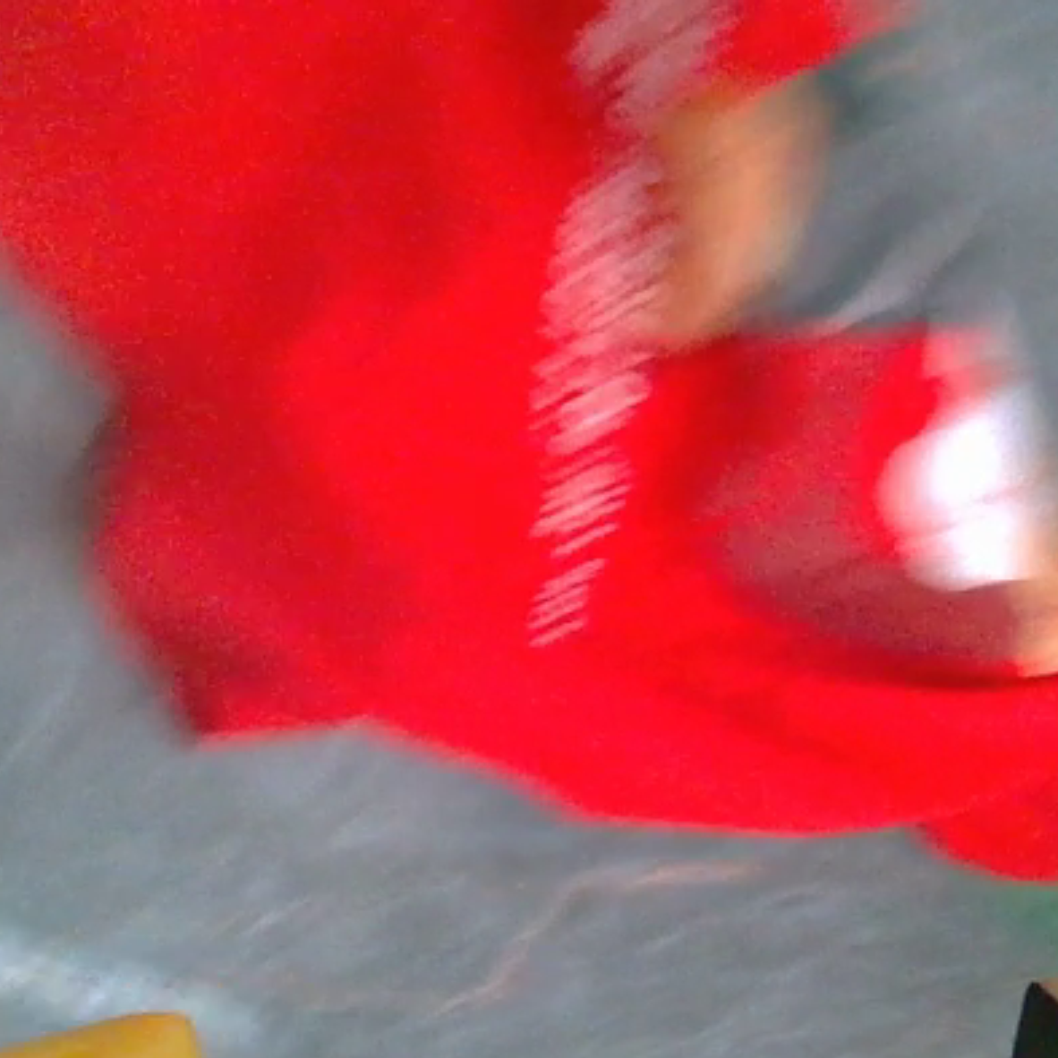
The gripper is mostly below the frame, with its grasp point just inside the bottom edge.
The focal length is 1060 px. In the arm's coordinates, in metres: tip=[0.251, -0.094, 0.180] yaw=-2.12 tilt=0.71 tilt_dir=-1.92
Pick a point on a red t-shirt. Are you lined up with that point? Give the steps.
Red t-shirt: at (350, 234)
Spot straight below the gripper: (86, 629)
Gap right in the picture ≈ 0.050 m
Gap up in the picture ≈ 0.075 m
Picture right, in the arm's axes = (cos(yaw), sin(yaw)) = (cos(-2.12), sin(-2.12)) = (-0.522, -0.853)
Picture up, in the arm's axes = (-sin(yaw), cos(yaw)) = (0.853, -0.522)
Move = gap right × picture right + gap up × picture up = 0.050 × (-0.522, -0.853) + 0.075 × (0.853, -0.522) = (0.038, -0.082) m
New position = tip + move = (0.251, -0.094) + (0.038, -0.082) = (0.289, -0.176) m
Distance to move = √(0.038² + (-0.082)²) = 0.090 m
Lined up (within 0.02 m)? 0.090 ≥ 0.02, so no
